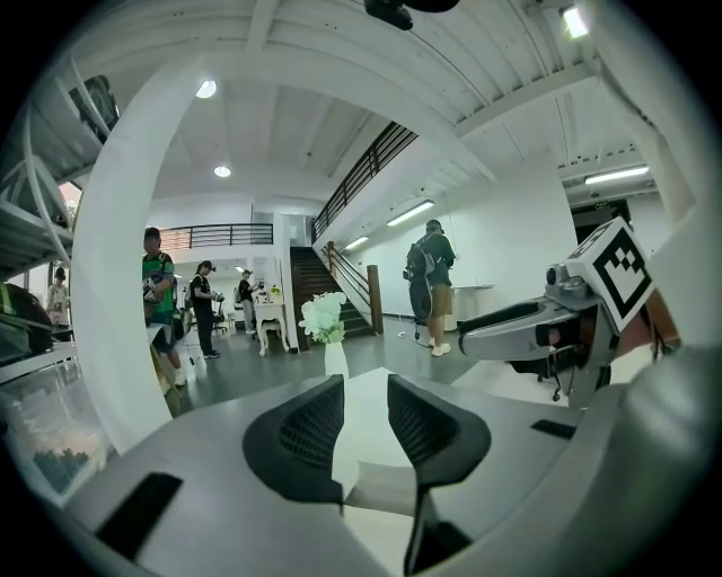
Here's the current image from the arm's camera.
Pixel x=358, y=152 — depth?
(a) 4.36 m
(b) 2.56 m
a
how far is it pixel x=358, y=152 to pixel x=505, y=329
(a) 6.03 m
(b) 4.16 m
a
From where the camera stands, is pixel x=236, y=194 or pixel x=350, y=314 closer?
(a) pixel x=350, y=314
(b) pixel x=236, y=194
a
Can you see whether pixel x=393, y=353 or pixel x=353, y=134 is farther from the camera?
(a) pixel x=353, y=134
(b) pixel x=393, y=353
a
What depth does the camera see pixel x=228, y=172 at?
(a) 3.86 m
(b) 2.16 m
a
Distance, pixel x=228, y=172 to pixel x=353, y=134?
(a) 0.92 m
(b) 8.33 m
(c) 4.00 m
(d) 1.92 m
c
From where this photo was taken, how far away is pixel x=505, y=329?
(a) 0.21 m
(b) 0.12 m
b
